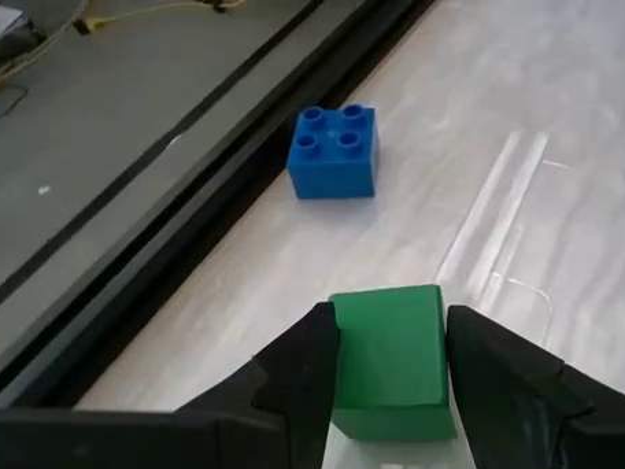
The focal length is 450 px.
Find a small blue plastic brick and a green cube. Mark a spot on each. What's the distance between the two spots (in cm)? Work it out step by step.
Small blue plastic brick: pixel (332, 152), depth ≈ 16.6 cm
Green cube: pixel (391, 395), depth ≈ 9.6 cm
Offset across the image ≈ 6.9 cm
Depth offset = 16.6 - 9.6 = 7.0 cm
Distance = √(offset across the image² + depth offset²) = √(6.9² + 7.0²) = 9.8 cm
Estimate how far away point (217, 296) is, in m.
0.155
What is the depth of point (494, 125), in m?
0.183
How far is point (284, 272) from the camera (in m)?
0.157
